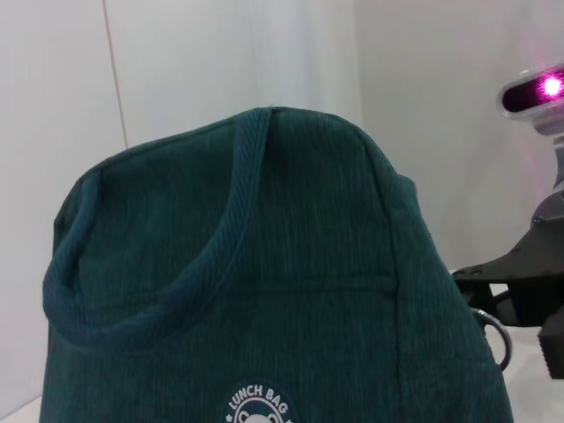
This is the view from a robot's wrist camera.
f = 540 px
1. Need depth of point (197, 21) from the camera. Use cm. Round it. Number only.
75
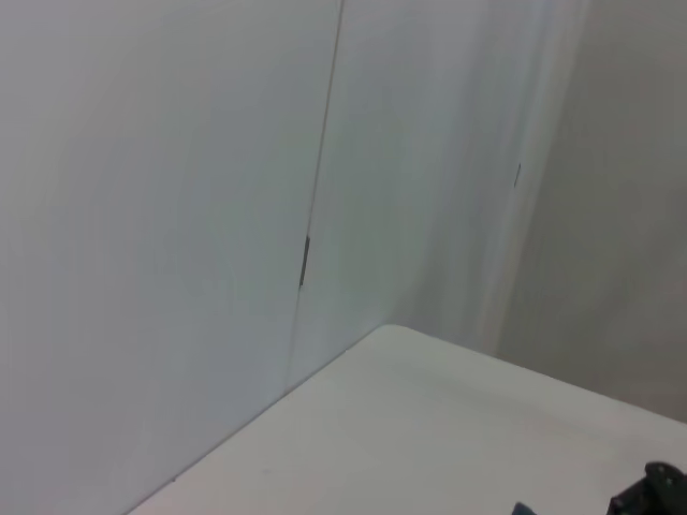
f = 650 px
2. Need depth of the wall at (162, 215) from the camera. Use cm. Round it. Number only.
34
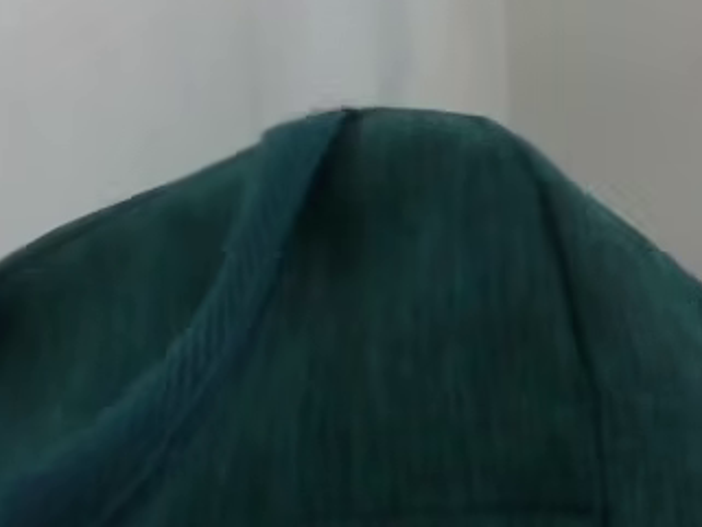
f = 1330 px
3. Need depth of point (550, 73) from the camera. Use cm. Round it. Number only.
163
